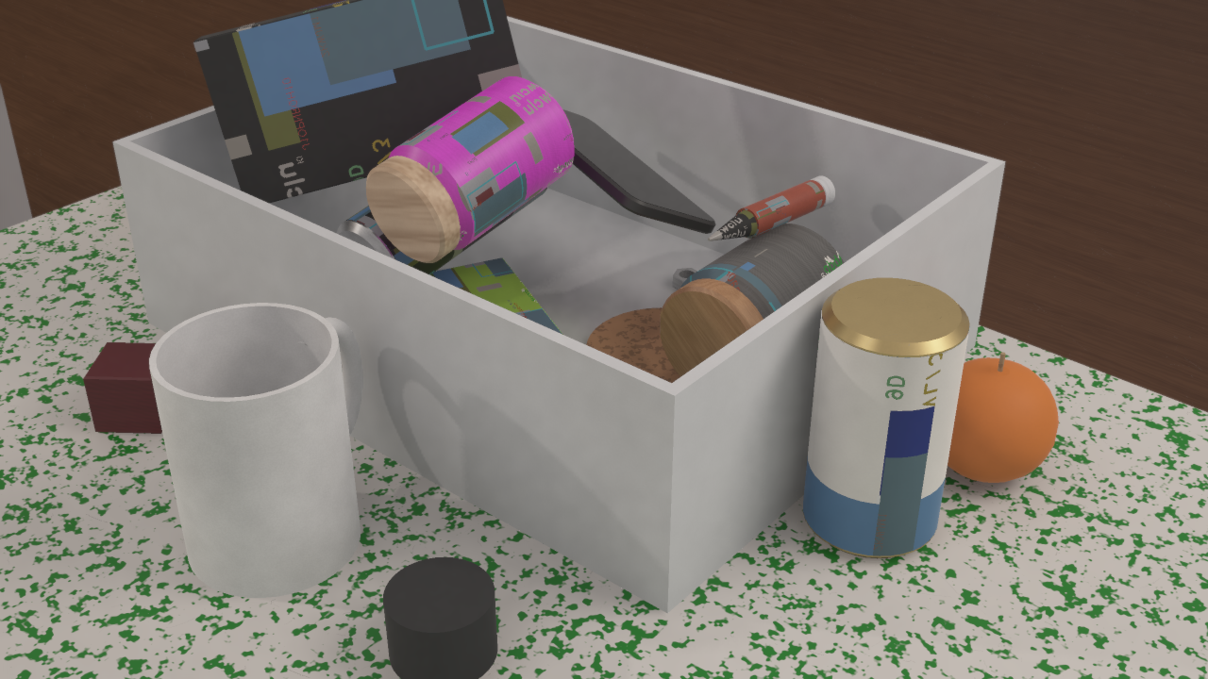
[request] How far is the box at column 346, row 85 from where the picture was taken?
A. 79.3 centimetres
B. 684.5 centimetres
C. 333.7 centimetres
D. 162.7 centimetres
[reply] A. 79.3 centimetres
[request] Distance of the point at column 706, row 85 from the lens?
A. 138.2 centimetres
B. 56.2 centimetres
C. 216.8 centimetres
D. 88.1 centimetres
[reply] D. 88.1 centimetres
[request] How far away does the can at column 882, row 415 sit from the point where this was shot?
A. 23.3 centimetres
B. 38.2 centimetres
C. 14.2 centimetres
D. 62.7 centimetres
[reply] D. 62.7 centimetres
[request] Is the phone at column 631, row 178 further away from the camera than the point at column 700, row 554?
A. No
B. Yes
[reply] B. Yes
